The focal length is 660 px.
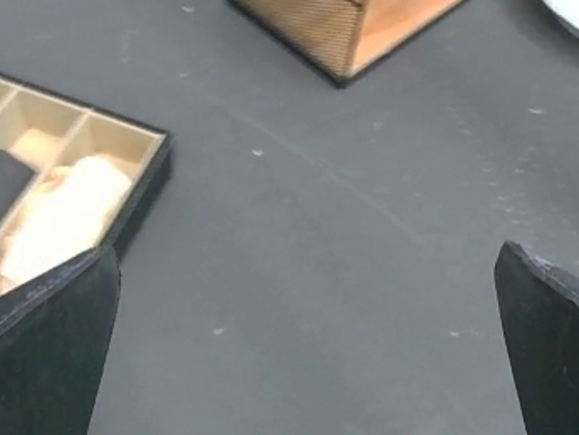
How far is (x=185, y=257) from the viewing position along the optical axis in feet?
1.587

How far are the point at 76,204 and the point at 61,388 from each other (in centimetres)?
33.5

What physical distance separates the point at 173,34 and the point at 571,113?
386 mm

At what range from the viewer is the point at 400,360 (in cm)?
46.2

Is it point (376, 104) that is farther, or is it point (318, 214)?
point (376, 104)

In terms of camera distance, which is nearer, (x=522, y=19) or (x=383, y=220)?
(x=383, y=220)

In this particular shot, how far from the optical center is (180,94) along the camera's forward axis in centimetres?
56.8

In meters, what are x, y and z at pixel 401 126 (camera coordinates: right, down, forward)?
(0.100, -0.081, 0.580)

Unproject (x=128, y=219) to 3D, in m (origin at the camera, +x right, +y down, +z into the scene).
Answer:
(-0.111, 0.001, 0.453)

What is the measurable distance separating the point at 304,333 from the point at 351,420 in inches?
2.60

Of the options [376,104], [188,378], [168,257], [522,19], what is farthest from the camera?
[522,19]

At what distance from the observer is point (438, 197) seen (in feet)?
1.779

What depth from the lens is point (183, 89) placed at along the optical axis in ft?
1.878

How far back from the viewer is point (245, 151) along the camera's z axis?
0.543 m

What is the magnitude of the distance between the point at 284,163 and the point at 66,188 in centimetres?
17.9

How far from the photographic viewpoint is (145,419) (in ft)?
1.373

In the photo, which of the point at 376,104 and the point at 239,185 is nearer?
the point at 239,185

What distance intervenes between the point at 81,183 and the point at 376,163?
0.794 feet

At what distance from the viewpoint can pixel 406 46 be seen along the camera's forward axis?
640 millimetres

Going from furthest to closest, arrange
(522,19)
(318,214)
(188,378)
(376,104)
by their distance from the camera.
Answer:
(522,19) > (376,104) > (318,214) > (188,378)

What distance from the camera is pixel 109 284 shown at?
0.480 ft

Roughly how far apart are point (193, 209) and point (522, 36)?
15.80 inches

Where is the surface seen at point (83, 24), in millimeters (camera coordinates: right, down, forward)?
(-192, -180, 601)
